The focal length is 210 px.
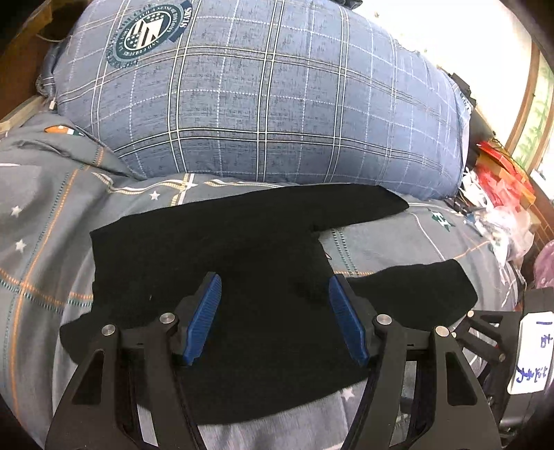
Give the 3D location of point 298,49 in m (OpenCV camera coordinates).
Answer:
(0.046, -0.332, 0.295)

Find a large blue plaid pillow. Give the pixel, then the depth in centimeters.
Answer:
(263, 97), 32.4 centimeters

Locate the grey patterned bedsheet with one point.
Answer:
(45, 221)

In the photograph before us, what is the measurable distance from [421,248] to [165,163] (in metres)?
0.495

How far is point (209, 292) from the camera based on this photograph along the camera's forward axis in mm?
98

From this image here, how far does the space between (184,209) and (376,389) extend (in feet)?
0.902

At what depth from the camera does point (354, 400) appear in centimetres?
14.5

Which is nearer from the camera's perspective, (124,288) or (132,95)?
(124,288)

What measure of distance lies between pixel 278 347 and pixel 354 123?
430mm

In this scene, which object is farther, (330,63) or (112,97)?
(330,63)

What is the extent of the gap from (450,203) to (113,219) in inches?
37.00

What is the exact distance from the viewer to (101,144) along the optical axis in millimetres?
263

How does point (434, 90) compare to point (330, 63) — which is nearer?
point (330, 63)

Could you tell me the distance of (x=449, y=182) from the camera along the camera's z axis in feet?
1.869

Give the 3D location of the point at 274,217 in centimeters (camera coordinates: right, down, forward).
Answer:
(0.0, -1.3, 27.6)

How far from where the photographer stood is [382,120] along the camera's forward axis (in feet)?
1.331

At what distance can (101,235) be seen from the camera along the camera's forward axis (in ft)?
0.652

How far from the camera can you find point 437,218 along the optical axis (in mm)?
445

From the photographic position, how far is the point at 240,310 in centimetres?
18.2
